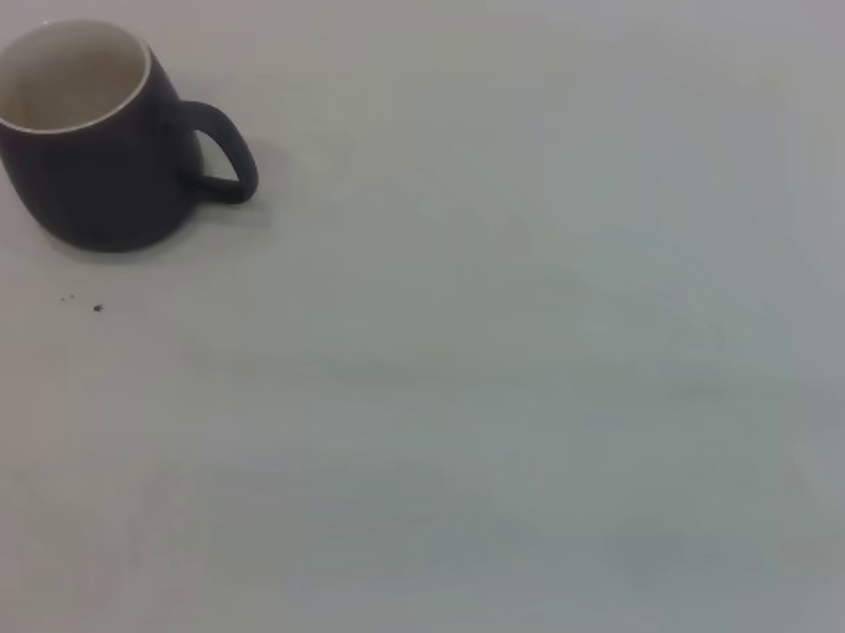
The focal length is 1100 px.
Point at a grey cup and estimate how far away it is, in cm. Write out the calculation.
Position in the image: (93, 151)
Endpoints: (8, 177), (178, 97)
Size in the image = sqrt((178 - 8)**2 + (177 - 97)**2) = 188 px
Real size ~ 9.5 cm
Depth = focal length * real size / size in the image = 1100 * 9.5 / 188 = 55.6 cm
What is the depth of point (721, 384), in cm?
54.8
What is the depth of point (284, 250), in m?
0.588
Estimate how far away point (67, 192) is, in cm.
54.0
